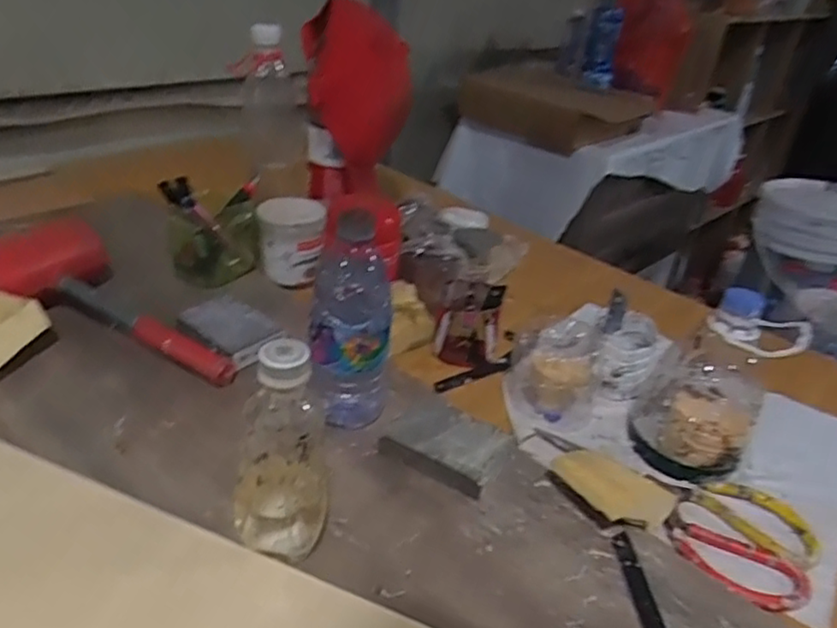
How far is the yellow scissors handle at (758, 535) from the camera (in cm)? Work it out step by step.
Edge pixels: (699, 486), (817, 560)
Real size ≈ 11.7 cm
Apparent size = sqrt((817 - 699)^2 + (560 - 486)^2) = 139 px
Focal length ≈ 650 px
Depth = focal length * real size / apparent size = 650 * 11.7 / 139 = 54.7 cm
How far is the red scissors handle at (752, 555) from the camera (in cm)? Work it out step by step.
Edge pixels: (672, 527), (807, 602)
Real size ≈ 11.9 cm
Apparent size = sqrt((807 - 672)^2 + (602 - 527)^2) = 154 px
Depth = focal length * real size / apparent size = 650 * 11.9 / 154 = 50.2 cm
